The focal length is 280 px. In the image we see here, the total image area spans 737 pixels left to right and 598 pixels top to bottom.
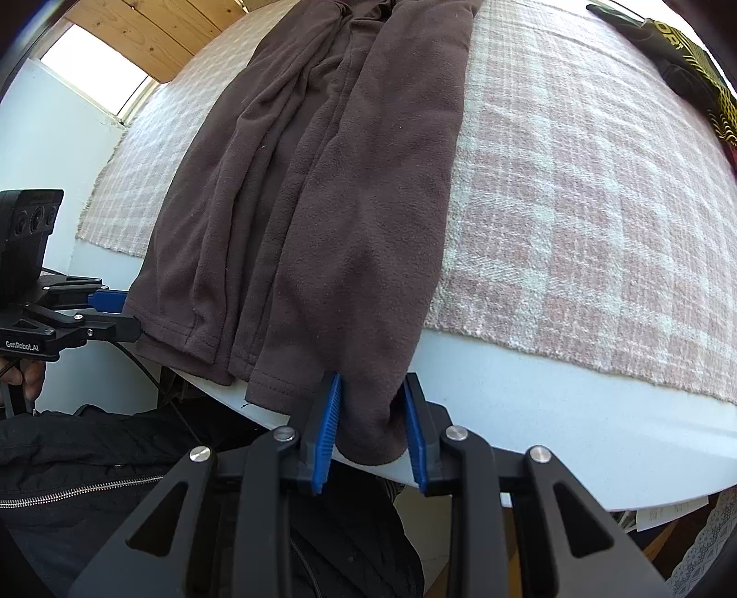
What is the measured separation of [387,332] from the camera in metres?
0.135

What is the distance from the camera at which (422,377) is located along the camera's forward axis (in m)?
0.171

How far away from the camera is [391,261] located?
0.141m

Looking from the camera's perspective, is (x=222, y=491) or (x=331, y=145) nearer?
(x=222, y=491)

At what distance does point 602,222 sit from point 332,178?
0.199 m

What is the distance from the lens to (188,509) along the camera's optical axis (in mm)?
41

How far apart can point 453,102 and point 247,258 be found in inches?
7.64

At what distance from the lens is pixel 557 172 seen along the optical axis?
167 mm

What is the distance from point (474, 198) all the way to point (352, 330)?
12.6 centimetres

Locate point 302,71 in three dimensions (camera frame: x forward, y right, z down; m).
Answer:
(0.217, -0.072, -0.252)

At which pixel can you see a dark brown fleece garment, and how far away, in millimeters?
[350,184], 160 millimeters

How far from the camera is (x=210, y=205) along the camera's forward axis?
20.1 cm

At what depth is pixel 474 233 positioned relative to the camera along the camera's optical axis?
0.176 meters

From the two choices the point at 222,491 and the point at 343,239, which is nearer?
the point at 222,491

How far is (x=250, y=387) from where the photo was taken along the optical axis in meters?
0.161

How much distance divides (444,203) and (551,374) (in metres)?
0.124

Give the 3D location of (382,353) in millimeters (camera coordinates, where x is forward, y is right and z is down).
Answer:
(132, 5, 22)

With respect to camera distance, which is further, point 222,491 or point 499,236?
point 499,236
